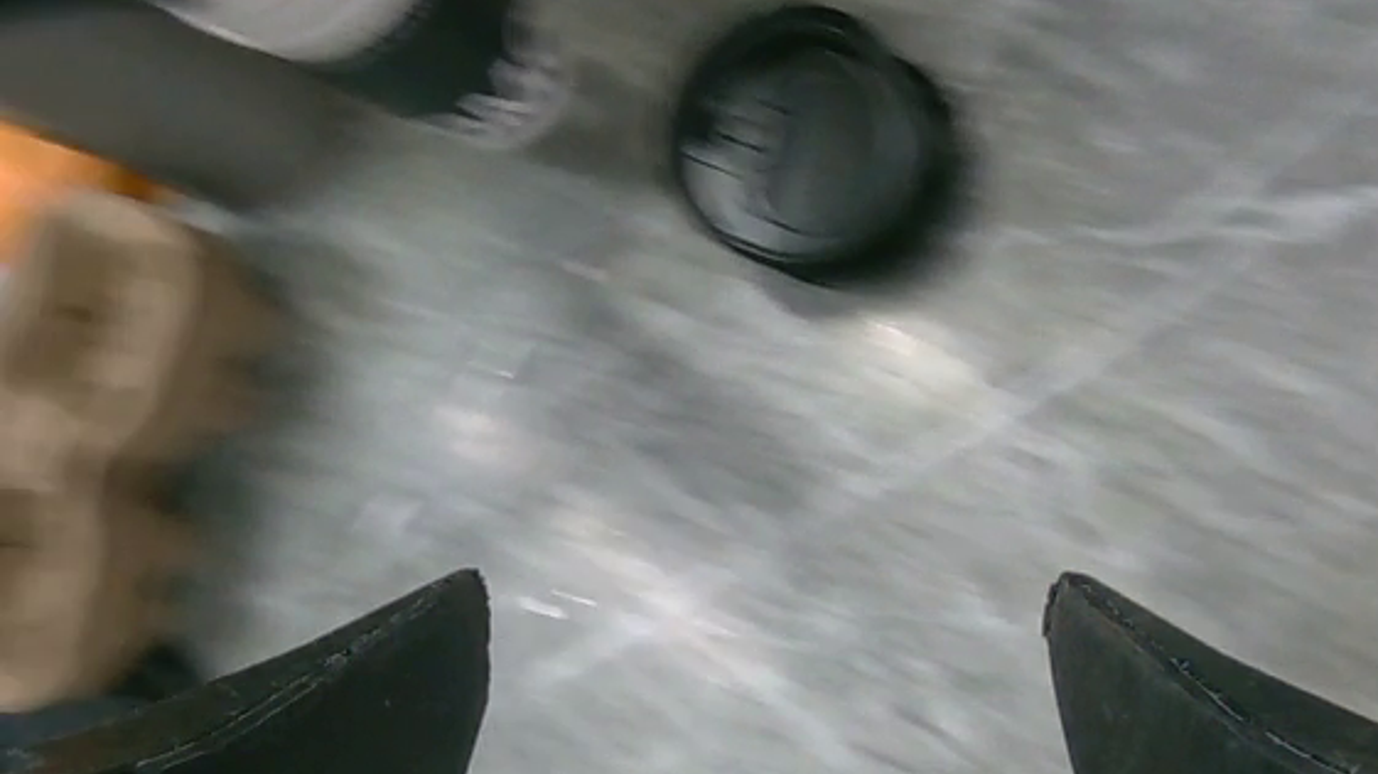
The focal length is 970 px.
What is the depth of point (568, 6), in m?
0.420
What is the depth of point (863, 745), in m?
0.361
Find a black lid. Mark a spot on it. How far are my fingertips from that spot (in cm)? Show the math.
Where the fingertips would meet: at (769, 594), depth ≈ 14.9 cm
Black lid: at (811, 141), depth ≈ 35.0 cm
Forward = object depth - fingertip depth = 35.0 - 14.9 = 20.1 cm
Right of the fingertips ≈ 0.8 cm
Down from the fingertips ≈ -13.9 cm
Total distance = sqrt(forward^2 + right^2 + down^2) = sqrt(20.1^2 + 0.8^2 + (-13.9)^2) = 24.5 cm
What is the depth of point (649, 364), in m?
0.396
